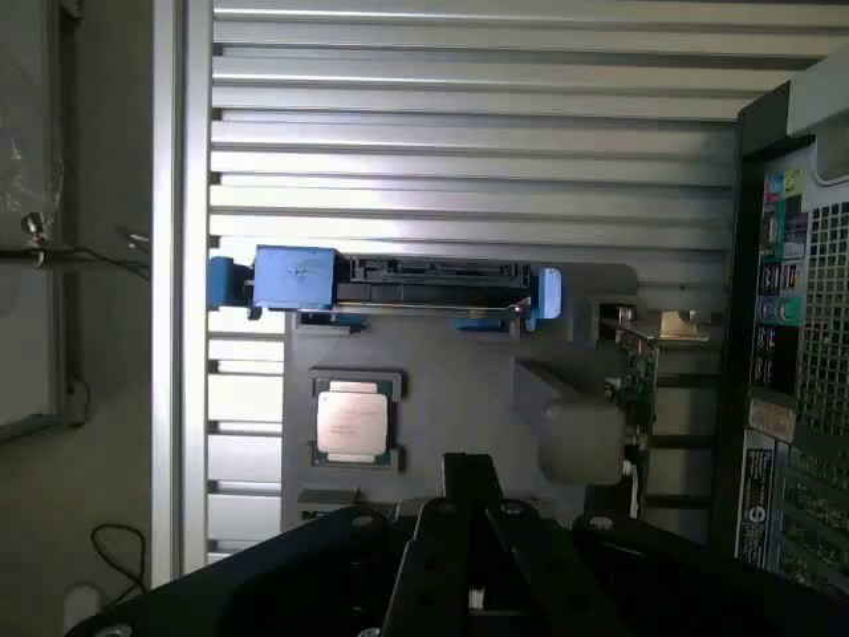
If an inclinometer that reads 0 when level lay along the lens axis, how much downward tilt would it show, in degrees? 88
